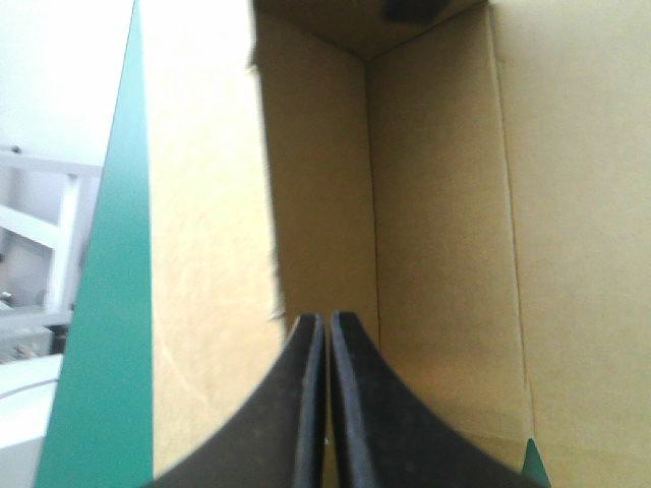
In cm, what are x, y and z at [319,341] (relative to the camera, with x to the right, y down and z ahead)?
(0.0, 2.5, 10.2)

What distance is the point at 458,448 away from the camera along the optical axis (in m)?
0.07

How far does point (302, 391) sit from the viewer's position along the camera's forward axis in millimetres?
83

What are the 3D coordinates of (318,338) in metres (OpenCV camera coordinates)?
(-0.001, 0.025, 0.103)

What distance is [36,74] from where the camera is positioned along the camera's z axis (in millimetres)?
1519

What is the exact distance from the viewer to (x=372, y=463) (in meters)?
0.06

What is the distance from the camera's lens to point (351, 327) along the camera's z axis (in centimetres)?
10.6

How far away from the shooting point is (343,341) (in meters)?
0.10

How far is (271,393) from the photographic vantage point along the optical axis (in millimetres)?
83

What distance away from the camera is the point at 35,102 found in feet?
4.98

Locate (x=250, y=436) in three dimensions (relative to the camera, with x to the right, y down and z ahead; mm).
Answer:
(-10, 30, 70)

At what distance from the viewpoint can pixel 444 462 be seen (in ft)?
0.20
